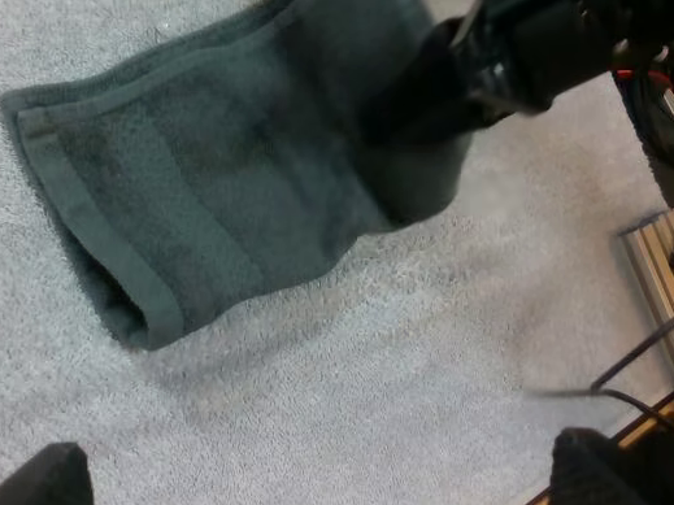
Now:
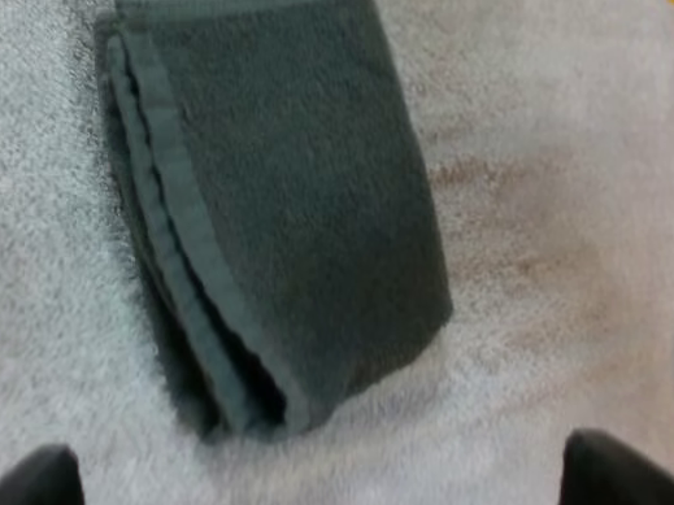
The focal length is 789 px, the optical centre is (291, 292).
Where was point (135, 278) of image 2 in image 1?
[71, 272]
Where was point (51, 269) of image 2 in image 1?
[4, 276]
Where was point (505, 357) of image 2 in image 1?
[420, 278]
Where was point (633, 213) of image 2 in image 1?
[530, 136]
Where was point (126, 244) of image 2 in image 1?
[59, 250]
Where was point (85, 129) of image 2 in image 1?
[10, 177]
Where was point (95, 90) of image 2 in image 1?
[12, 149]
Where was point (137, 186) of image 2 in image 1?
[52, 206]
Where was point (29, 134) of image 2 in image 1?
out of view
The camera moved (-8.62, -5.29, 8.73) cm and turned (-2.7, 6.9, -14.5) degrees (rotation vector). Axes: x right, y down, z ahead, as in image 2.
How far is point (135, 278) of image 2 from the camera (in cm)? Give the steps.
In image 1: (71, 272)
Lens distortion: small
Corrected for the turn = (71, 272) rotated by (2.7, -6.9, 14.5) degrees = (-18, 164)
Shift in x = -18 - 135 = -153 px
Pixels from centre = -18 - 291 = -309 px
Depth = (focal length * move right - pixels from centre * move ahead) / shift = (789 * (-8.62) - (-309) * 8.73) / (-153) = (-6801.18 - (-2697.57)) / (-153) = -4103.61 / (-153) = 26.8 cm
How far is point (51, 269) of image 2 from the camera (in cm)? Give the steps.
In image 1: (4, 276)
Lens distortion: small
Corrected for the turn = (4, 276) rotated by (2.7, -6.9, 14.5) degrees = (-91, 149)
Shift in x = -91 - 51 = -142 px
Pixels from centre = -91 - 291 = -382 px
Depth = (focal length * move right - pixels from centre * move ahead) / shift = (789 * (-8.62) - (-382) * 8.73) / (-142) = (-6801.18 - (-3334.86)) / (-142) = -3466.32 / (-142) = 24.4 cm
